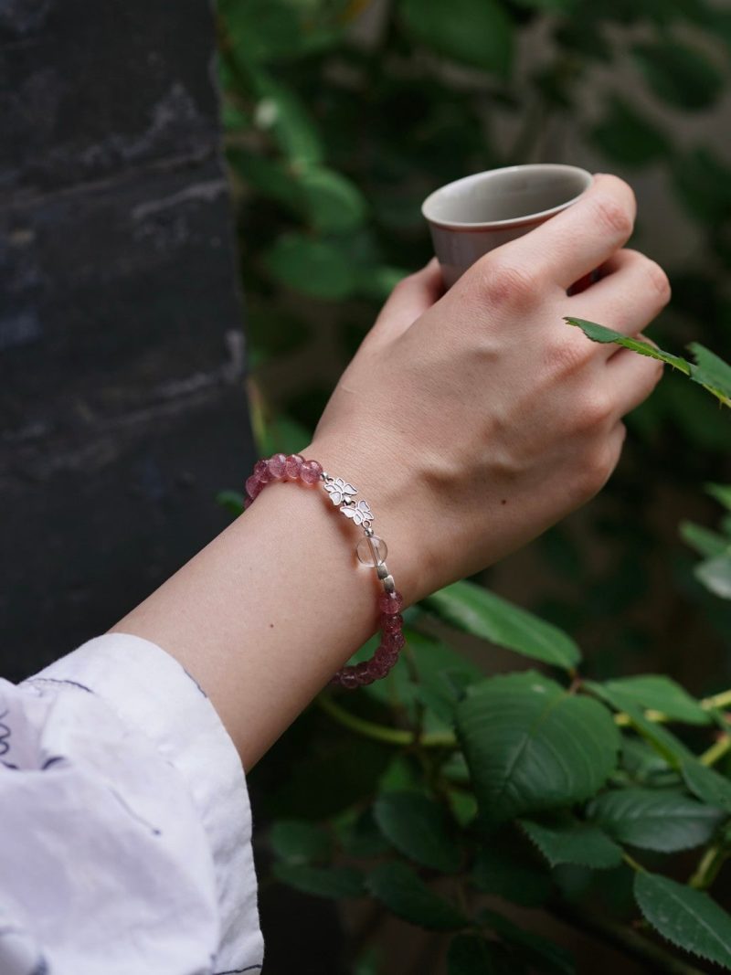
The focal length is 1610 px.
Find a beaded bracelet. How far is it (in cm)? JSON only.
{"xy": [363, 551], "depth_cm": 50.0}
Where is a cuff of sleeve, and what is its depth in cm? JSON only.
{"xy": [191, 756], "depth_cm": 46.1}
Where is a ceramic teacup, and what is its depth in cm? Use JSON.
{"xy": [497, 209], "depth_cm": 58.3}
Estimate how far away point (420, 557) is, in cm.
51.4
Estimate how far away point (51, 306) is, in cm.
66.0
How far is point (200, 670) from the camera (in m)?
0.472
